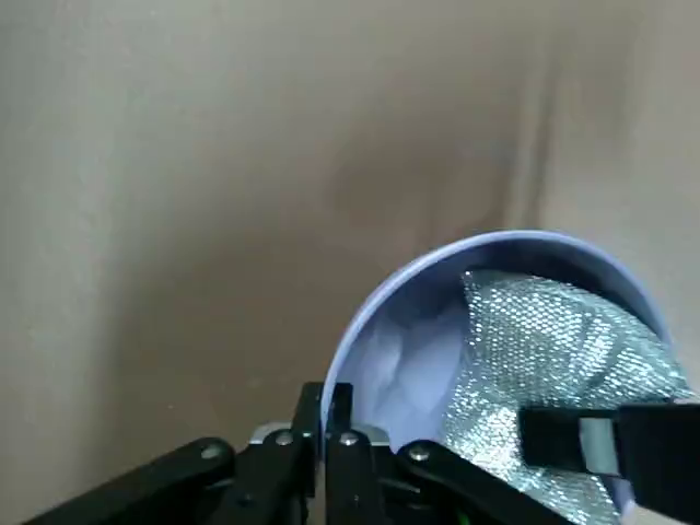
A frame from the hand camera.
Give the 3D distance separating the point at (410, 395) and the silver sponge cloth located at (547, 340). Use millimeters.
57 mm
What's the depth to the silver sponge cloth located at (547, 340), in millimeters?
158 mm
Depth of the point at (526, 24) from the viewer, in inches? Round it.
7 in
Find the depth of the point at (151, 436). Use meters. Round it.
0.19 m
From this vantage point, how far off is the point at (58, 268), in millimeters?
171 mm
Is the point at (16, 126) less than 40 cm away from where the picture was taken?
yep
